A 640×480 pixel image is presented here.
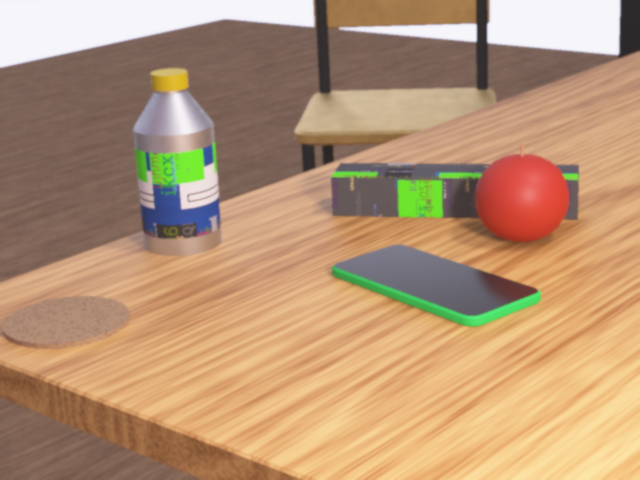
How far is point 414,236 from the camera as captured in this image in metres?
1.10

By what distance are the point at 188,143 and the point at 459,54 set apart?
503.0 centimetres

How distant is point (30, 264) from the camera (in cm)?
345.0

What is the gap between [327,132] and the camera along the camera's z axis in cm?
277.7

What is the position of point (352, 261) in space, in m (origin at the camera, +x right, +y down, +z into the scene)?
(0.026, 0.017, 1.022)

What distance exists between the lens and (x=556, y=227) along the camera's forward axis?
105.8 centimetres

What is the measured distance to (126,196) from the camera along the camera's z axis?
401.7cm

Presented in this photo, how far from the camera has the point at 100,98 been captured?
17.767 feet

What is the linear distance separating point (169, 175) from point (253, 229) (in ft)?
0.37

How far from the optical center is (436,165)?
1.17 metres

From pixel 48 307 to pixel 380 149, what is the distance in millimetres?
509

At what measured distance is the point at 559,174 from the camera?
105.0 centimetres

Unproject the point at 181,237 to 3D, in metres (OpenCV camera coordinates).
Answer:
(-0.115, -0.002, 1.074)

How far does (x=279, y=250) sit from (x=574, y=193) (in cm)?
25.9

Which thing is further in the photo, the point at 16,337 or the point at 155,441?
the point at 16,337

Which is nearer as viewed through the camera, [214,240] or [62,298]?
[62,298]

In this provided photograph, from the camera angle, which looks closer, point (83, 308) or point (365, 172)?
point (83, 308)
